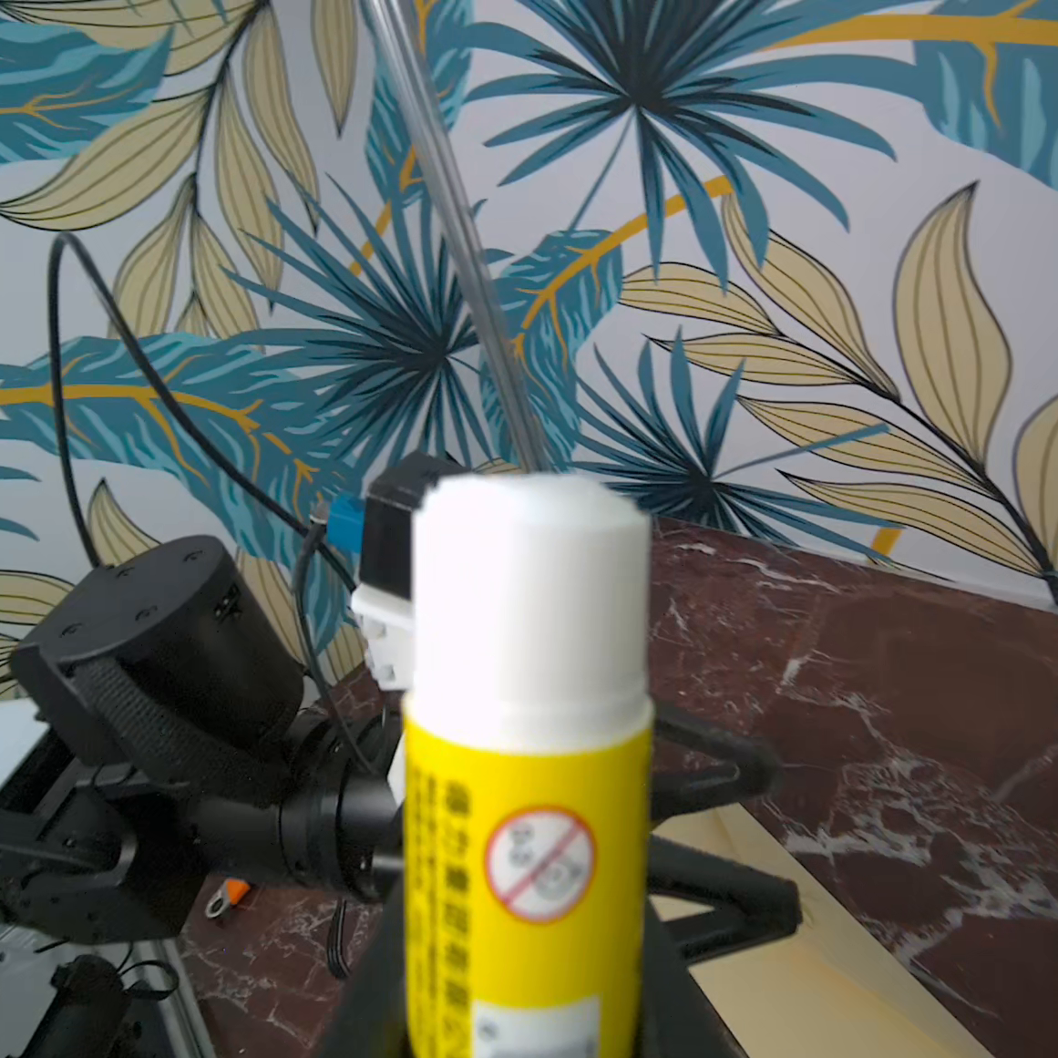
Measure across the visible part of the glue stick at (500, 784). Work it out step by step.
Real size ≈ 2.1 cm
Opposite edges: (407, 784), (648, 784)
Size in the image = 648 - 407 = 241 px
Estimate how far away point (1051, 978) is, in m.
0.36
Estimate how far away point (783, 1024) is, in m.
0.39
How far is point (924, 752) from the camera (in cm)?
48.9
